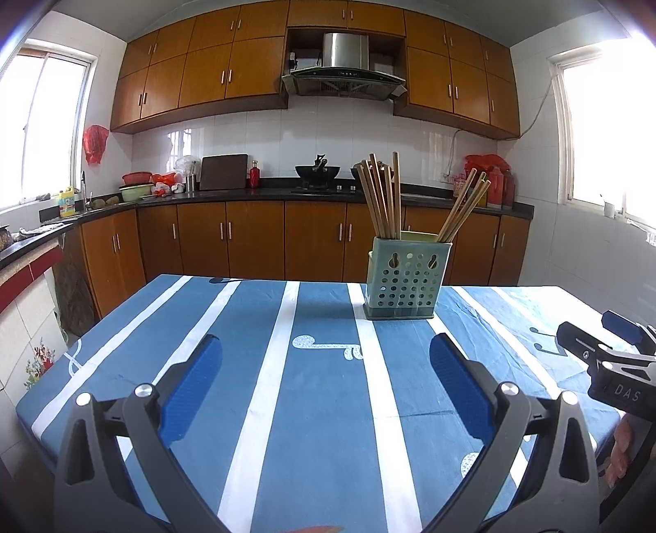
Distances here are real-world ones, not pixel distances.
Measured point to point, the spot at pixel 220,397 and the spot at pixel 253,191 are 161.4 cm apart.
From the lens, the spot at pixel 265,174 is about 194.9 cm away.
When the spot at pixel 345,308 and the spot at pixel 253,191 are compared by distance to the camera, the closer is the spot at pixel 345,308.
Going straight from the spot at pixel 484,332 to the spot at pixel 126,313 covers 66.1 cm.
Checking the spot at pixel 500,269 against the spot at pixel 220,397, the farther from the camera turns out to be the spot at pixel 500,269.
From the lens, the spot at pixel 484,332 is about 37.6 cm away.
The camera is separated from the spot at pixel 126,313 by 36.0 cm.
